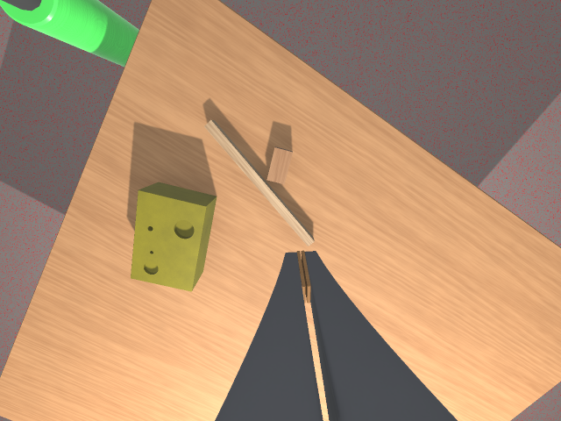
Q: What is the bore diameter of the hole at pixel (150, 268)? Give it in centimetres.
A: around 2.4 centimeters
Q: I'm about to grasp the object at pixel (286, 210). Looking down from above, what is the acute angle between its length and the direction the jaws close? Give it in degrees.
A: around 53 deg
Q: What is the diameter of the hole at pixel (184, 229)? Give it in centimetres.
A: around 3.2 centimeters
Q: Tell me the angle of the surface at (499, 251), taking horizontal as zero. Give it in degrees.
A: around 0 deg
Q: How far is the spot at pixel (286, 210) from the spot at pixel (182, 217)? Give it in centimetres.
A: around 16.7 centimeters
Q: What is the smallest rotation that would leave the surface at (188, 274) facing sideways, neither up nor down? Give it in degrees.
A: around 90 deg
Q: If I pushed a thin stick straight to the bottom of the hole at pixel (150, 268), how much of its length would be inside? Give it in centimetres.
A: around 0.6 centimeters
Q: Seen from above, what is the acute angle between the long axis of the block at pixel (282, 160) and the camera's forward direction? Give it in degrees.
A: around 13 deg
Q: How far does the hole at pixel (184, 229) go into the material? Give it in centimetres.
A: around 0.8 centimeters
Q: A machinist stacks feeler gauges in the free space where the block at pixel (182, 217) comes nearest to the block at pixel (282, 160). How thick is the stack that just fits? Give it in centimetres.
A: around 9.7 centimeters
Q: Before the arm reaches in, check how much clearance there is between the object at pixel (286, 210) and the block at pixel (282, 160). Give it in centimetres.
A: around 0.7 centimeters
